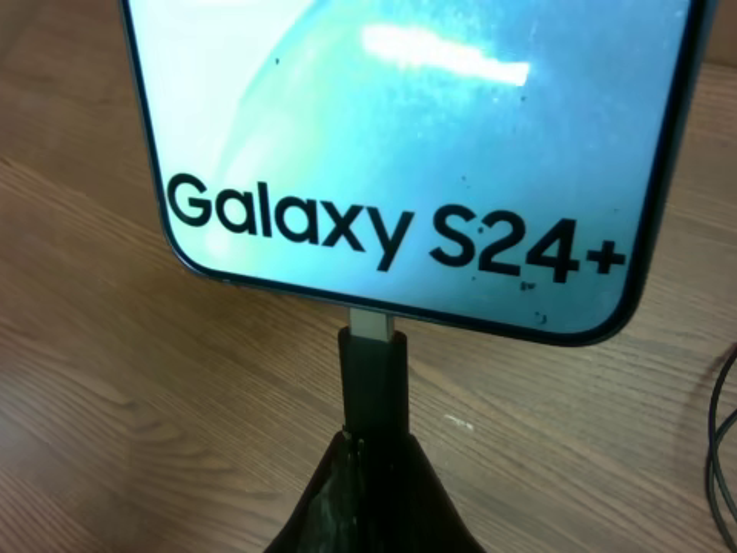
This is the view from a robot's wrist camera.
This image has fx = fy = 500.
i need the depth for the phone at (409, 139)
64 millimeters

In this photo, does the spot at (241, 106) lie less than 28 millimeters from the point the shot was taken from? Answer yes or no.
No

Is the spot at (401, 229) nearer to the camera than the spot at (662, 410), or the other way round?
The spot at (401, 229)

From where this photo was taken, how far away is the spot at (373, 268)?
73 millimeters

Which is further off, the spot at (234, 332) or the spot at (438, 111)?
The spot at (234, 332)

